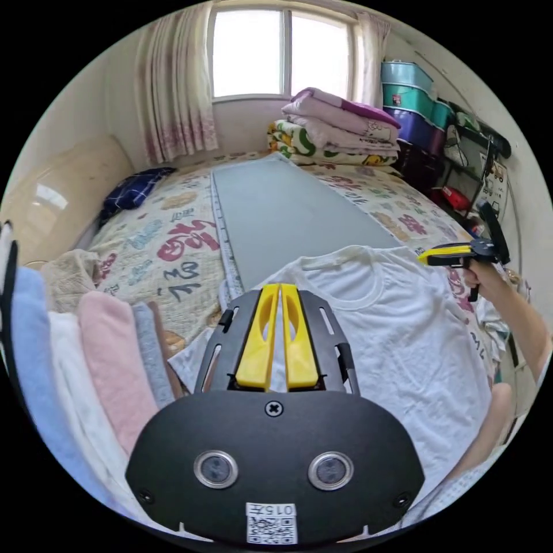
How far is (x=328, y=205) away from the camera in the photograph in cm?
51.9

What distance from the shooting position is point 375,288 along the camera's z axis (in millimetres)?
307

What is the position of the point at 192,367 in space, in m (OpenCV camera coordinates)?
(-0.148, 0.148, 0.236)

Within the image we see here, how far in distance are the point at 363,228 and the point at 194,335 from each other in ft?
1.72

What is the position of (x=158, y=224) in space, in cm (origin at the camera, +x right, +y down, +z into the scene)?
(-44.8, -21.6, 48.7)

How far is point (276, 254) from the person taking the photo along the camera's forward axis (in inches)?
14.46

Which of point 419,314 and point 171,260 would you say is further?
point 171,260

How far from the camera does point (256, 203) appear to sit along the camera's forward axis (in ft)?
1.71

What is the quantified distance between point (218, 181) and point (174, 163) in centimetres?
88.3

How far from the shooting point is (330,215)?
480mm

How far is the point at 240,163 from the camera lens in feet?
3.03

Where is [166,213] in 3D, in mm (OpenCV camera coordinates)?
(-452, -279, 534)

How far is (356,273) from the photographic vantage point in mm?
332

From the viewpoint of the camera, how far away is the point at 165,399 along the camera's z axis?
0.15 m

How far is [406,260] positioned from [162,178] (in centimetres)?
151.4

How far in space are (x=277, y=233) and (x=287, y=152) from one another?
2.906 feet

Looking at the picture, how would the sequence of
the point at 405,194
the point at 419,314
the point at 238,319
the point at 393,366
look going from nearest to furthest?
the point at 238,319 < the point at 393,366 < the point at 419,314 < the point at 405,194

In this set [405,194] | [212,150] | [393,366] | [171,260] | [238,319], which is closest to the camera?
[238,319]

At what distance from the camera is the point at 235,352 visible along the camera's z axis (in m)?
0.07

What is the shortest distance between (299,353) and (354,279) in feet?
0.97

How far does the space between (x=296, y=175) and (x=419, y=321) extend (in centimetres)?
80.8

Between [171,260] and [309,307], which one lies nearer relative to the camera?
[309,307]

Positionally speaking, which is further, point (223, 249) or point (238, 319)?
point (223, 249)
